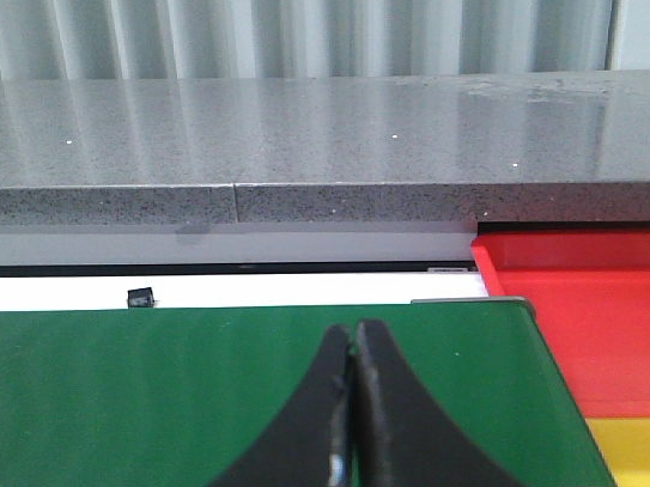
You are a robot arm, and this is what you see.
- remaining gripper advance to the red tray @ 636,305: 34 cm.
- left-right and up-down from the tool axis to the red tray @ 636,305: Right: 23 cm and down: 18 cm.
